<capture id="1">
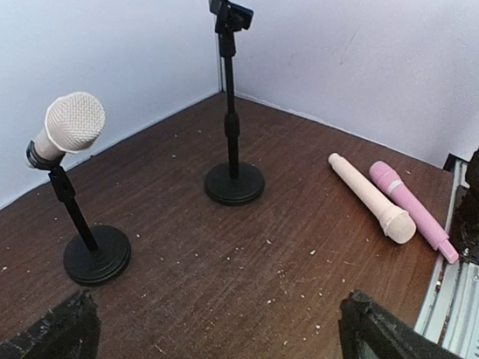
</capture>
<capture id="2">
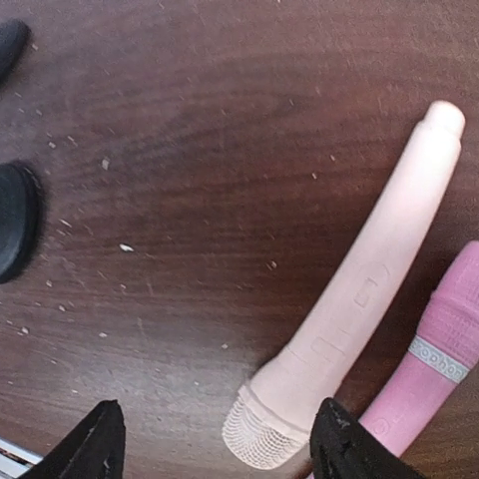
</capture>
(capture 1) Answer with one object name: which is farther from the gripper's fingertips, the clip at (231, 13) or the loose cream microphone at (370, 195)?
loose cream microphone
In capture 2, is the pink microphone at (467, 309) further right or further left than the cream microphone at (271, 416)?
right
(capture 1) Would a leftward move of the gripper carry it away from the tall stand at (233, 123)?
yes
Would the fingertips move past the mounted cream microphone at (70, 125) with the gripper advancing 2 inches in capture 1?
no
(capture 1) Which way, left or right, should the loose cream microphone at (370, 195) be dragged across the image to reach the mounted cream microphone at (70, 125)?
left
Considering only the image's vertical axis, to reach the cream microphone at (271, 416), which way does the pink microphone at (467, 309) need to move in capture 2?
down
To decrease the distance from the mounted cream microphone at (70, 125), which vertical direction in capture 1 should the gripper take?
up
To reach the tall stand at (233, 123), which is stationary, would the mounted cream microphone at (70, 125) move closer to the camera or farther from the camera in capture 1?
farther
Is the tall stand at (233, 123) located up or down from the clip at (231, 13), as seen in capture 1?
down
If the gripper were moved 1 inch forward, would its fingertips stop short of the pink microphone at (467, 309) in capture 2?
yes
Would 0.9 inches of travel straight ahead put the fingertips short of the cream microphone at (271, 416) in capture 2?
yes
